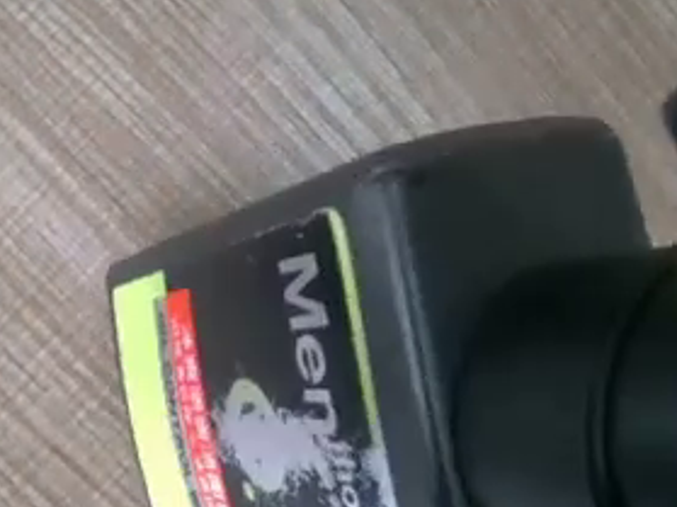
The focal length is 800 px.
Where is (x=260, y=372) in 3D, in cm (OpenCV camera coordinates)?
(-1.0, 1.4, 9.5)

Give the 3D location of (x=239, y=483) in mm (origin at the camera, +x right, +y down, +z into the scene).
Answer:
(-13, 30, 102)

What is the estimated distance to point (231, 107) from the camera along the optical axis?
0.169m

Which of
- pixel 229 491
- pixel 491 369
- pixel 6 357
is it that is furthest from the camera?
pixel 6 357

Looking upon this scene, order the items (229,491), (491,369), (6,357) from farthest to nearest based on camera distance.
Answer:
(6,357) > (229,491) > (491,369)

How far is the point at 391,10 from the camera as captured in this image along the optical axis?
0.178 metres

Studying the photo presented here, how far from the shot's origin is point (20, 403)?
0.159 metres

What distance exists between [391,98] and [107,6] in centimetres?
6.4

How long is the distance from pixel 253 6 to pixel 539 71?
0.066 metres

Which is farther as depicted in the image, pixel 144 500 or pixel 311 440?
pixel 144 500

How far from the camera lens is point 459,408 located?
0.075m

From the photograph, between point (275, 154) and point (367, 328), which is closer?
point (367, 328)

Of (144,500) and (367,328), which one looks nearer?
(367,328)

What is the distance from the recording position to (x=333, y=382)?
8.3 cm

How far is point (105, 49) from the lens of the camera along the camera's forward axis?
162 mm

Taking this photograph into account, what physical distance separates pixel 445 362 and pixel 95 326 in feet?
0.352

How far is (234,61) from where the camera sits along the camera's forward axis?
169 millimetres

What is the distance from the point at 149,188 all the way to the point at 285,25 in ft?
0.149

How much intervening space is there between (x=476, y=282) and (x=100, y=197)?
0.349 feet

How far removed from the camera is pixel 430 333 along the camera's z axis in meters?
0.075

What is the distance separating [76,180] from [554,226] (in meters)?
0.109

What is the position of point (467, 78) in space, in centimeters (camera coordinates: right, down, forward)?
(2.7, -3.8, 18.3)

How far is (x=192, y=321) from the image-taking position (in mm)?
108
